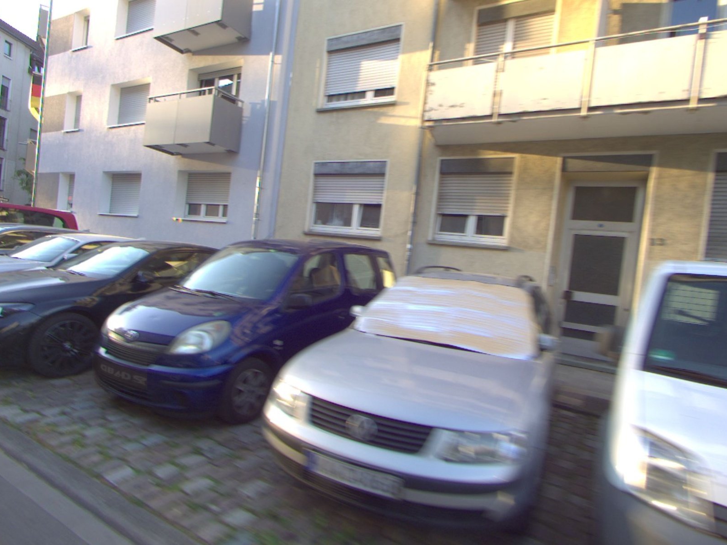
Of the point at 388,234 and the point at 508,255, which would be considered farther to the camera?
the point at 388,234

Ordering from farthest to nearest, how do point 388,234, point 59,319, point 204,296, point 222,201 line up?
point 222,201 → point 388,234 → point 59,319 → point 204,296

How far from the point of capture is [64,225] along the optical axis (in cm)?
1157

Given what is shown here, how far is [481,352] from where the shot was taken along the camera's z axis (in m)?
3.06

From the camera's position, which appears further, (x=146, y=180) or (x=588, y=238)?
(x=146, y=180)

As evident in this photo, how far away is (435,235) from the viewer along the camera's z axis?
29.8 feet

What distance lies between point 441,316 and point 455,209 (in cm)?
571

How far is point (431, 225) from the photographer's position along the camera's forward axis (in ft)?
29.6

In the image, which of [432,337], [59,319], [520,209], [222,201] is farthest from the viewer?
[222,201]

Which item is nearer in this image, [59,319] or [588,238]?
[59,319]

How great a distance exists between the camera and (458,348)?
3.14 m

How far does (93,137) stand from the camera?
608 inches

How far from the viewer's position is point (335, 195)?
10.4 metres

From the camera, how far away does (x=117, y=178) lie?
1521 cm

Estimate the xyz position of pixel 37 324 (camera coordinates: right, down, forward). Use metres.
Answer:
(-3.23, 0.50, 4.46)

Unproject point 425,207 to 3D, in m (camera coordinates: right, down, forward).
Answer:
(1.26, -1.27, 9.12)

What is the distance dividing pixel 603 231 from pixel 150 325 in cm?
744

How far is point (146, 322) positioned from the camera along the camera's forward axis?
12.5ft

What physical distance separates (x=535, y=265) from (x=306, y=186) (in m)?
5.54

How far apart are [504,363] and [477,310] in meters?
0.66

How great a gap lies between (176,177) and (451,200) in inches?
328

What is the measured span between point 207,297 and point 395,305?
75.0 inches

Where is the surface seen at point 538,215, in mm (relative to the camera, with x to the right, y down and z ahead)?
(3105, -975, 7965)
